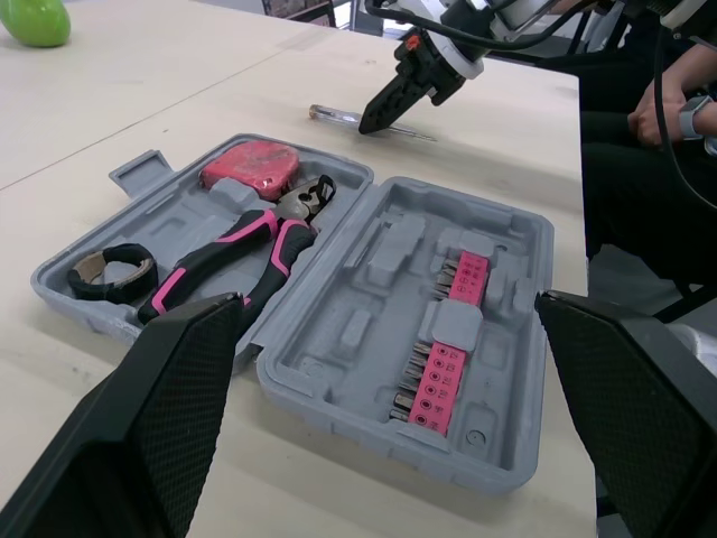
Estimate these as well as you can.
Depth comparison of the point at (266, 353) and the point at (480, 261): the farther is the point at (480, 261).
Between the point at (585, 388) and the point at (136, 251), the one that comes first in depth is the point at (585, 388).
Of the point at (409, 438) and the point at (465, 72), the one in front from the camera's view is the point at (409, 438).
